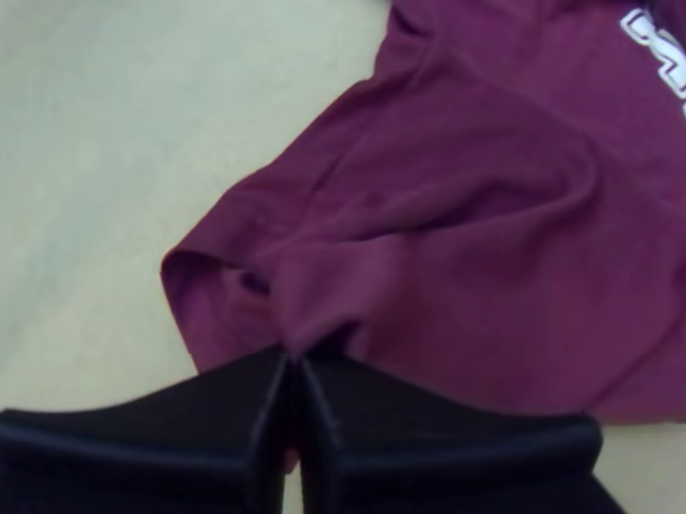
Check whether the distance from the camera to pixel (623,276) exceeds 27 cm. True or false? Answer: False
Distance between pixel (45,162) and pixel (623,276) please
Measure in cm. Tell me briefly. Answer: About 28.1 cm.
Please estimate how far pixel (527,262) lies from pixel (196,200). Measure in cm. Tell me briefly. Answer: approx 13.7 cm
